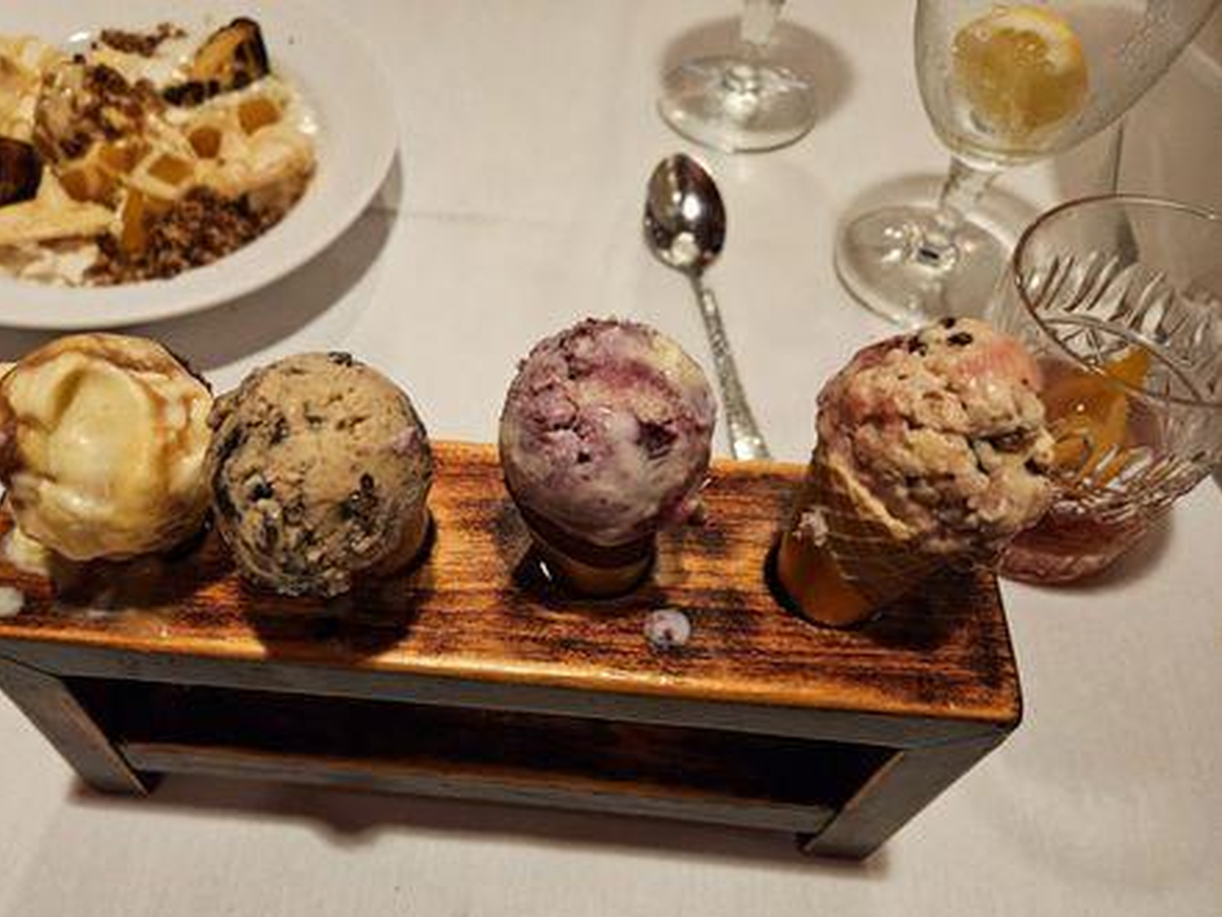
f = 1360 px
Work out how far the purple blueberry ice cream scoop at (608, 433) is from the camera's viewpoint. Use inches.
13.4in
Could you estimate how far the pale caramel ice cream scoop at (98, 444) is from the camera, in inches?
13.9in
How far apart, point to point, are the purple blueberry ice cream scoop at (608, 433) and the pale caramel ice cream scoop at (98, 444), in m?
0.132m
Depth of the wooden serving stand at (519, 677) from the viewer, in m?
0.382m
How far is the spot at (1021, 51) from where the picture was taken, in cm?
51.6cm
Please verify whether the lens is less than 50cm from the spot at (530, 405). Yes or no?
Yes
